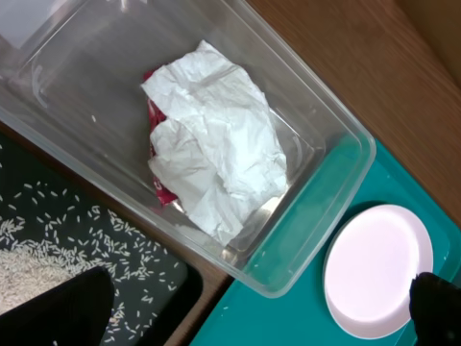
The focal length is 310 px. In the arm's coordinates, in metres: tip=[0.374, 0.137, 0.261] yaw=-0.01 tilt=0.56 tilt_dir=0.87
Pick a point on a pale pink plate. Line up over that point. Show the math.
Pale pink plate: pixel (380, 253)
Where the gripper would land: (177, 200)
Offset right in the picture ≈ 0.287 m
Offset up in the picture ≈ -0.090 m
Picture right, in the arm's axes = (cos(yaw), sin(yaw)) = (cos(-0.01), sin(-0.01)) = (1.000, -0.010)
Picture up, in the arm's axes = (-sin(yaw), cos(yaw)) = (0.010, 1.000)
Move = offset right * picture right + offset up * picture up = 0.287 * (1.000, -0.010) + (-0.090) * (0.010, 1.000) = (0.286, -0.093) m
Goal = tip + move = (0.374, 0.137) + (0.286, -0.093) = (0.660, 0.044) m
Length of the move = sqrt(0.286^2 + (-0.093)^2) = 0.301 m
Lined up to begin with (within 0.02 m)? 0.301 >= 0.02, so no
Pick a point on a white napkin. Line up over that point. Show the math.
White napkin: pixel (218, 162)
Where the gripper would land: (177, 200)
Offset right in the picture ≈ 0.039 m
Offset up in the picture ≈ 0.036 m
Picture right, in the arm's axes = (cos(yaw), sin(yaw)) = (cos(-0.01), sin(-0.01)) = (1.000, -0.010)
Picture up, in the arm's axes = (-sin(yaw), cos(yaw)) = (0.010, 1.000)
Move = offset right * picture right + offset up * picture up = 0.039 * (1.000, -0.010) + 0.036 * (0.010, 1.000) = (0.039, 0.036) m
Goal = tip + move = (0.374, 0.137) + (0.039, 0.036) = (0.413, 0.173) m
Length of the move = sqrt(0.039^2 + 0.036^2) = 0.053 m
Lined up to begin with (within 0.02 m)? 0.053 >= 0.02, so no
